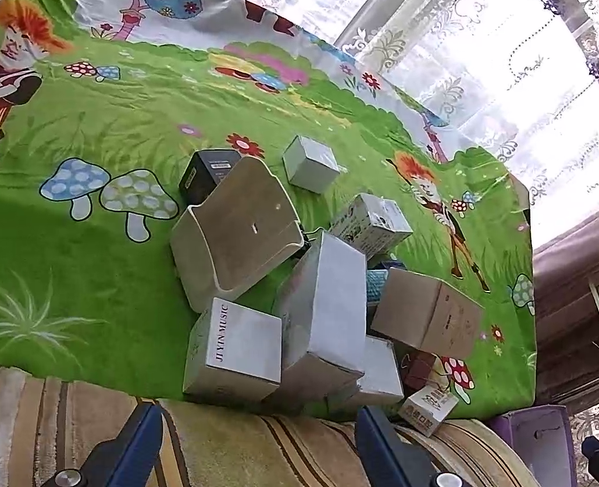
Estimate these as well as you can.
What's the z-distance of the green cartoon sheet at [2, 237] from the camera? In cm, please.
Somewhere near 16.4 centimeters.
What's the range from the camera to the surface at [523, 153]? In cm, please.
Approximately 85.7 centimeters.
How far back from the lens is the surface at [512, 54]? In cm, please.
Close to 62.1 centimeters.
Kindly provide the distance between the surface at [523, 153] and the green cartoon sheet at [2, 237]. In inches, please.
Looks like 43.3 inches.
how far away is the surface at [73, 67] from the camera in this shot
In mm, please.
Somewhere near 296 millimeters.
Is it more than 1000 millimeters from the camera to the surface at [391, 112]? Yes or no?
no
